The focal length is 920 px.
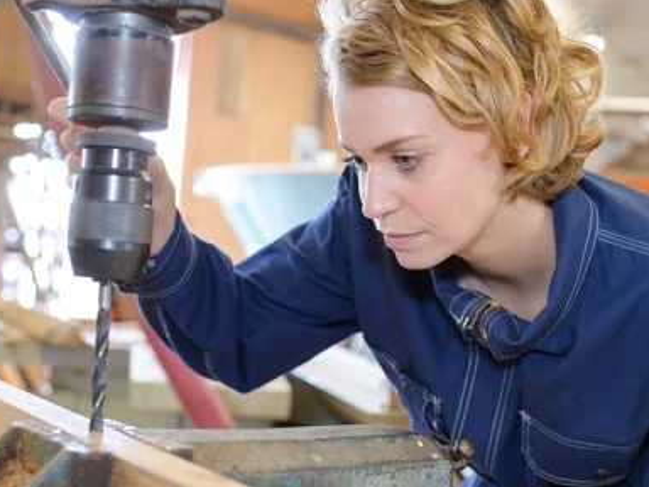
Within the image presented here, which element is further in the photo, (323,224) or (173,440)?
(323,224)

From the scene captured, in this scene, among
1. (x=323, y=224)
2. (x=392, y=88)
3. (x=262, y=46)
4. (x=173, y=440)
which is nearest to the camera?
(x=173, y=440)

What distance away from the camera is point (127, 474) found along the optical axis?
60 centimetres

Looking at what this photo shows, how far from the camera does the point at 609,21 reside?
23.2 ft

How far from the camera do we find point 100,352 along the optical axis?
68 centimetres

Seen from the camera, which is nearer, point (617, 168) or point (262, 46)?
point (617, 168)

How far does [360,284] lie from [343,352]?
131cm

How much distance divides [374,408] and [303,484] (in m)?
1.16

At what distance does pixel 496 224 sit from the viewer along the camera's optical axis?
1.05 m

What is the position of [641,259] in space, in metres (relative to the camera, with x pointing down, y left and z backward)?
(0.02, -0.34, -0.99)

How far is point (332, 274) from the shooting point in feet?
4.00

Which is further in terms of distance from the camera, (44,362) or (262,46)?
(262,46)

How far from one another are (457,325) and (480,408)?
0.10 metres

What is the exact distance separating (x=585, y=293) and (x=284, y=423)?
145 cm

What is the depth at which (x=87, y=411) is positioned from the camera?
2121 mm

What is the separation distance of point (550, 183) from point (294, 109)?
21.9 feet

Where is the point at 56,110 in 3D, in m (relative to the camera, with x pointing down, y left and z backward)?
(-0.13, 0.27, -0.94)

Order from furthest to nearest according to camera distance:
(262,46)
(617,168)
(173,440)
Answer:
(262,46)
(617,168)
(173,440)

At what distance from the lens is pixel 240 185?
412 cm

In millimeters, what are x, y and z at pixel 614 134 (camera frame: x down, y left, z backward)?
(-501, -1334, -4226)

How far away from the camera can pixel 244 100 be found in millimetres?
7246

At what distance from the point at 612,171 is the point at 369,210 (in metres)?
4.66

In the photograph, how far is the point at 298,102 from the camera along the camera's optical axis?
25.1 ft
